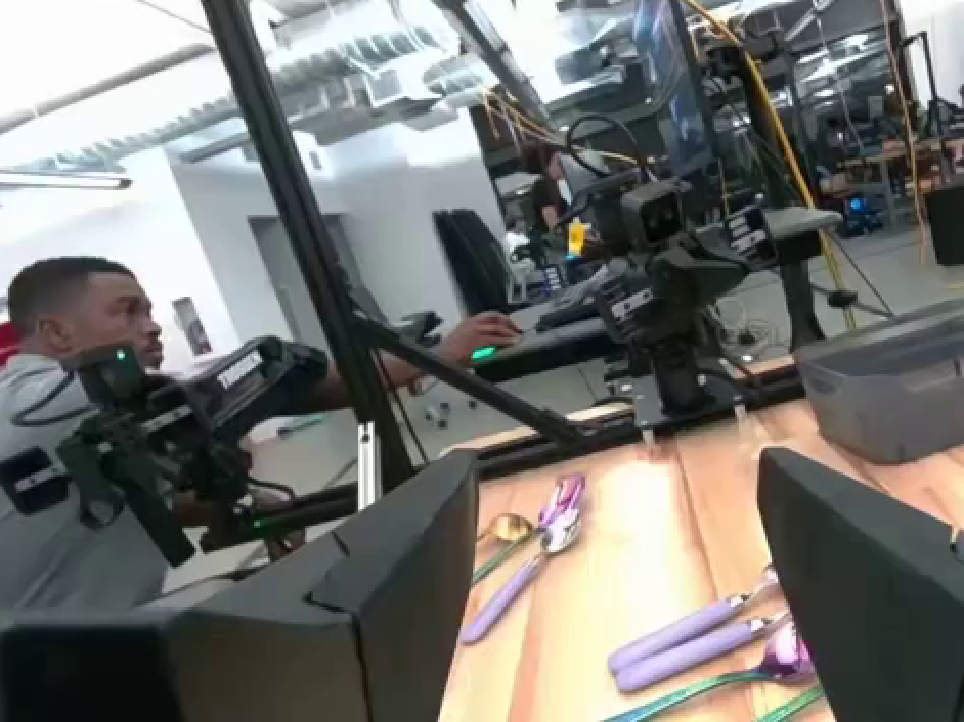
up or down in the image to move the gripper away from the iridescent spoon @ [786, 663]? up
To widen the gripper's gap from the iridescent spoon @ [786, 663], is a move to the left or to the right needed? left
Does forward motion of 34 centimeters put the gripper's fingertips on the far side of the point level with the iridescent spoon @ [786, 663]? yes
